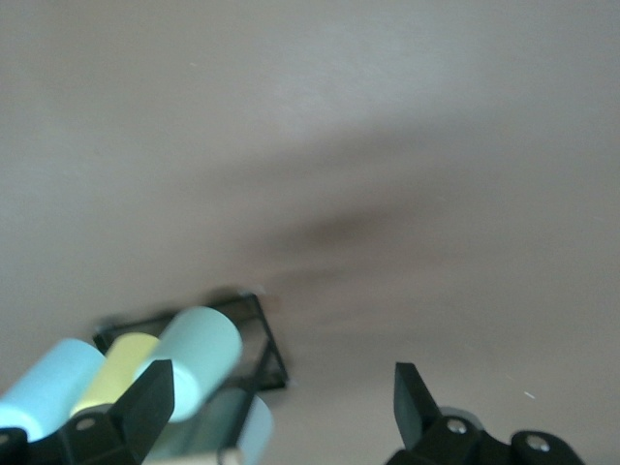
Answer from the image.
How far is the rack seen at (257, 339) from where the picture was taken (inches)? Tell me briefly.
The distance from the camera to the rack seen at (257, 339) is 18.2 in.
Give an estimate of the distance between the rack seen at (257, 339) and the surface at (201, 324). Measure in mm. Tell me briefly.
Straight-line distance, the rack seen at (257, 339) to the surface at (201, 324): 130 mm.
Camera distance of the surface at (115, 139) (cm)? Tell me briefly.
The depth of the surface at (115, 139) is 40.6 cm.
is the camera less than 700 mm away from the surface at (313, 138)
yes
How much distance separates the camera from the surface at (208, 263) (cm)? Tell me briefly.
The z-distance from the camera to the surface at (208, 263) is 44.0 cm.
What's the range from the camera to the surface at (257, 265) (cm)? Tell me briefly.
The surface at (257, 265) has a depth from the camera of 43.5 cm.
